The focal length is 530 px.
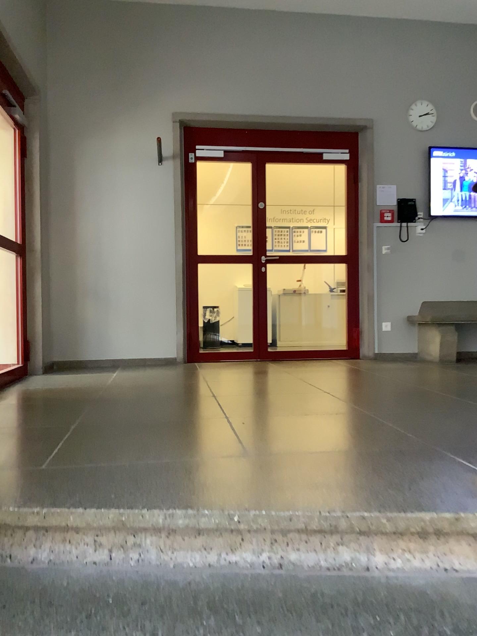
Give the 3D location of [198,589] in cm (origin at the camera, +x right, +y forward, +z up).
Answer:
(-10, 133, -70)

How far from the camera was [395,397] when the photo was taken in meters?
3.06

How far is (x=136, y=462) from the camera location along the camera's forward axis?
183 centimetres

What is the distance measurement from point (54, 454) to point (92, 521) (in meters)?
0.51

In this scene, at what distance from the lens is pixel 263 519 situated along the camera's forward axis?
4.74 ft

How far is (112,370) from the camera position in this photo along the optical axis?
448cm

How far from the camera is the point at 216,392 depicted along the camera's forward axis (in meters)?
3.26

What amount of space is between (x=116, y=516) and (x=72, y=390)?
2180mm

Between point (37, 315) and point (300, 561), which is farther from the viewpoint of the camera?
point (37, 315)

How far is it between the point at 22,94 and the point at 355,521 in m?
4.38

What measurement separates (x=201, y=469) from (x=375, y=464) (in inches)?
22.8

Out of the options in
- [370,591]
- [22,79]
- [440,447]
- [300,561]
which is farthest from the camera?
[22,79]

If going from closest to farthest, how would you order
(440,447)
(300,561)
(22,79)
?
(300,561)
(440,447)
(22,79)

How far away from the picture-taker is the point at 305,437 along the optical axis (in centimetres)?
215

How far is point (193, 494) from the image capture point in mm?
1542

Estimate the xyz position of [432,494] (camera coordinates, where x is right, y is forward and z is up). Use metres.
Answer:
(0.55, 1.50, -0.52)

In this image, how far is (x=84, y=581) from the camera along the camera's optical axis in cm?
136

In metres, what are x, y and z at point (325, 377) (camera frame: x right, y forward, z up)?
(0.66, 3.99, -0.50)

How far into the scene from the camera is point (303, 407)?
279 centimetres

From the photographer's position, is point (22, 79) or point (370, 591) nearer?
point (370, 591)

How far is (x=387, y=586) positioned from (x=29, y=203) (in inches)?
171

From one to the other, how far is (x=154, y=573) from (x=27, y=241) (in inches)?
150

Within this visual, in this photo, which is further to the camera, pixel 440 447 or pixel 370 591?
pixel 440 447
